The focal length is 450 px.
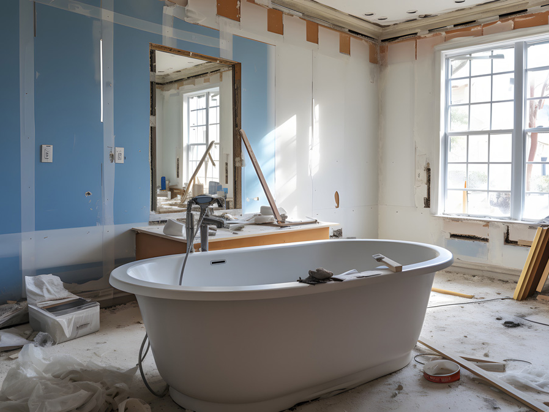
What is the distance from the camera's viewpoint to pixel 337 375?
80.6 inches

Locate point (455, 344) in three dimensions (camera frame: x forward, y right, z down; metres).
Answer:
(2.64, 1.09, 0.84)

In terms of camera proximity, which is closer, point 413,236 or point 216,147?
point 216,147

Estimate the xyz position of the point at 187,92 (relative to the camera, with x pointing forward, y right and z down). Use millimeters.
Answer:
(3641, -696, -911)

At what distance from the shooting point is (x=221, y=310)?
1.74m

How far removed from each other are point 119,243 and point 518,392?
2699 mm

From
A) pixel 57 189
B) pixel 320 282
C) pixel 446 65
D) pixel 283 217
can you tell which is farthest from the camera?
pixel 446 65

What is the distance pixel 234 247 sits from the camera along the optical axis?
3.14 metres

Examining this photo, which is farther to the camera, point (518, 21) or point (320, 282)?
point (518, 21)

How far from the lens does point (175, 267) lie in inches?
92.1

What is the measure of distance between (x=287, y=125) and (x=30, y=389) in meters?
3.07

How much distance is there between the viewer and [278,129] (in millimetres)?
4246

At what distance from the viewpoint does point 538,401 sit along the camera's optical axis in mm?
1955

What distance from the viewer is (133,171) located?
3.40 m

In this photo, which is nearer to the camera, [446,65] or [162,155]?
[162,155]

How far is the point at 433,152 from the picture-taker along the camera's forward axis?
4.71 meters

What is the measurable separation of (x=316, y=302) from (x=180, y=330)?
57 cm

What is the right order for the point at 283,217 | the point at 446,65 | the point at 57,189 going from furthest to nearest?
the point at 446,65
the point at 283,217
the point at 57,189

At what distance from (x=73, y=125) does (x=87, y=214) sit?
619 mm

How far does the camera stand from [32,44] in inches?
115

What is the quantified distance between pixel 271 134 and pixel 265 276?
1.82 meters

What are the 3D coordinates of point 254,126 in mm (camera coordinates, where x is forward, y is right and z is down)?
(4050, -179, -718)

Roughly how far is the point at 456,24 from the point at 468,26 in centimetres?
13
